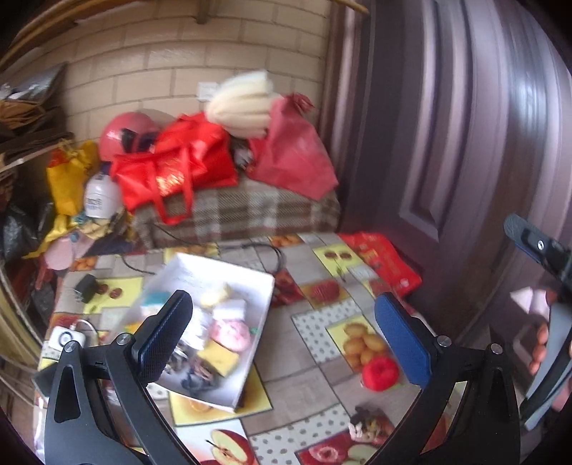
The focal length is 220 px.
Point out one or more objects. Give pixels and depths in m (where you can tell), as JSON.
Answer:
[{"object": "red helmet", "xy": [125, 131], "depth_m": 0.537}, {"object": "yellow sponge", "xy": [219, 357], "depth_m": 0.303}, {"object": "red yarn ball", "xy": [379, 373], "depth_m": 0.288}, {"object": "white bottle", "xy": [101, 198], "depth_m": 0.575}, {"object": "plaid cushion", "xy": [250, 211], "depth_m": 0.725}, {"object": "charger", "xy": [86, 285]}]

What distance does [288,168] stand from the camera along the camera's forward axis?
682 mm

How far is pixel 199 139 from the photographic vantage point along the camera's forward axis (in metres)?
0.587

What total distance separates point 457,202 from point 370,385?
59.9 centimetres

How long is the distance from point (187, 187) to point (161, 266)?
23.0cm

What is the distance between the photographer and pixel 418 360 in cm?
6.2

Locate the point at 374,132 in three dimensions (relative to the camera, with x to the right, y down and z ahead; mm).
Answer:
(334, -374, 708)

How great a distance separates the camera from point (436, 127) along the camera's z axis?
0.561 metres

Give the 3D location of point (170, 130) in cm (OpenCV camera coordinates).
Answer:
(-36.4, -33.2, 58.7)

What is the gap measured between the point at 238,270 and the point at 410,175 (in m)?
0.692

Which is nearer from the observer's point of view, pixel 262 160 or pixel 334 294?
pixel 334 294

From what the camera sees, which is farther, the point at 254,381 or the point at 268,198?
the point at 268,198

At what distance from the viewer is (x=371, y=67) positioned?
0.577 metres

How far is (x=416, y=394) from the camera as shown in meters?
0.270

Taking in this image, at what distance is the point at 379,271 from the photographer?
76.2cm

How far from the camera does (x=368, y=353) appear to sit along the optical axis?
36.5 cm

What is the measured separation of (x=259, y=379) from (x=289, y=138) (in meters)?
0.650

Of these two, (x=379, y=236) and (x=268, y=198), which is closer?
(x=268, y=198)
